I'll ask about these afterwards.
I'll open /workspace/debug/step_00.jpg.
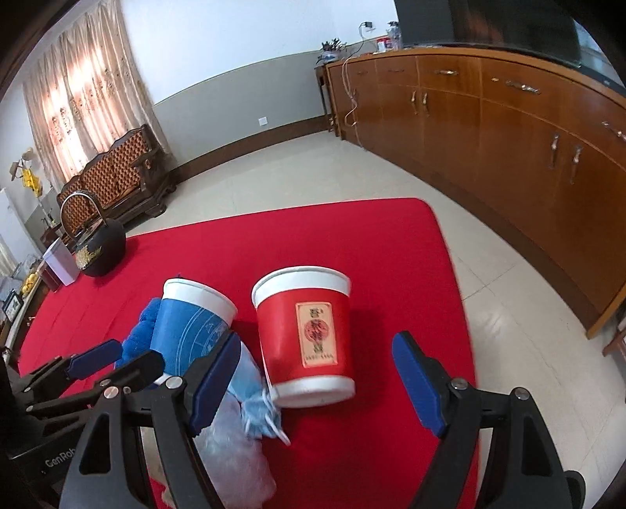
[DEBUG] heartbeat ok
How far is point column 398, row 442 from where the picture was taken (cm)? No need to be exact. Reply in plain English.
The camera sees point column 398, row 442 at a depth of 12 centimetres.

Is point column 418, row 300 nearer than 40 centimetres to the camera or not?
Yep.

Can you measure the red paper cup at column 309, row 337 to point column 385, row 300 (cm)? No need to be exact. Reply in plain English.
The direct distance between the red paper cup at column 309, row 337 and point column 385, row 300 works out to 10 centimetres.

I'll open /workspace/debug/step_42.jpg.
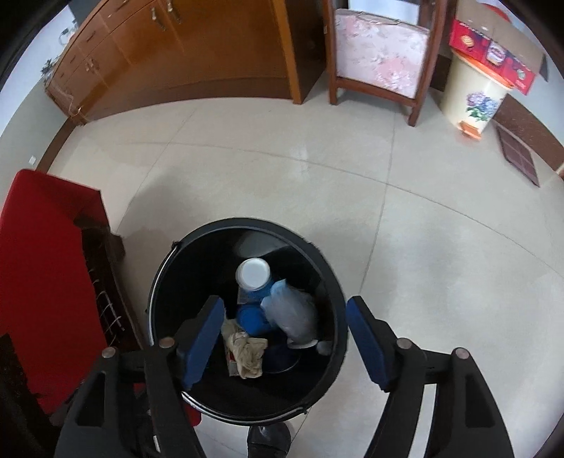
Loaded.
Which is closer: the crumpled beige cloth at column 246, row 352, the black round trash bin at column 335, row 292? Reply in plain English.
Of the crumpled beige cloth at column 246, row 352 and the black round trash bin at column 335, row 292, the shallower in depth is the black round trash bin.

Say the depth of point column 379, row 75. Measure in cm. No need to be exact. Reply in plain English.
From the viewpoint of this photo, point column 379, row 75 is 45 centimetres away.

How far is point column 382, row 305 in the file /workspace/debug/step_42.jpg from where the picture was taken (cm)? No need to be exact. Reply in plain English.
The photo places point column 382, row 305 in the file /workspace/debug/step_42.jpg at a depth of 41 centimetres.

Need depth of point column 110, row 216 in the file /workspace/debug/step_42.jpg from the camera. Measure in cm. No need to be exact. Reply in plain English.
As far as I can tell, point column 110, row 216 in the file /workspace/debug/step_42.jpg is 64 centimetres from the camera.

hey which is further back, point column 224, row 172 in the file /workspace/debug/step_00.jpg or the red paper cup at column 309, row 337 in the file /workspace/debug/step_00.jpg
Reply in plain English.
Of point column 224, row 172 in the file /workspace/debug/step_00.jpg and the red paper cup at column 309, row 337 in the file /workspace/debug/step_00.jpg, the more distant from the viewpoint is point column 224, row 172 in the file /workspace/debug/step_00.jpg.

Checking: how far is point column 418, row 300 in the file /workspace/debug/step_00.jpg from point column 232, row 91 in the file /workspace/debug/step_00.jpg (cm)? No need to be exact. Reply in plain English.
The vector from point column 418, row 300 in the file /workspace/debug/step_00.jpg to point column 232, row 91 in the file /workspace/debug/step_00.jpg has a length of 261 centimetres.

